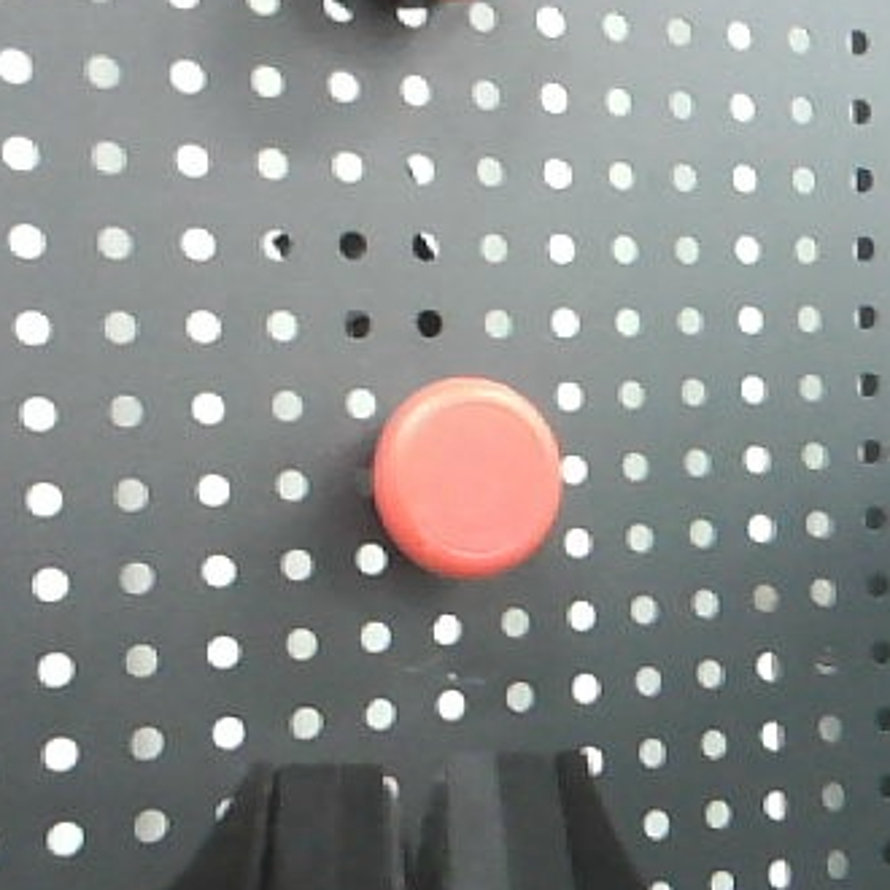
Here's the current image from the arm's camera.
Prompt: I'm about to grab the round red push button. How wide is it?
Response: About 1.5 in, judging by the image.

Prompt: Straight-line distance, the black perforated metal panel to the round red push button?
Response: About 3.5 in, straight-line.

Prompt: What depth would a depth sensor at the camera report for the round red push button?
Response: I'd estimate 9.9 in.

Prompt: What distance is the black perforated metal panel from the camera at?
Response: It's roughly 9.7 in from the lens.

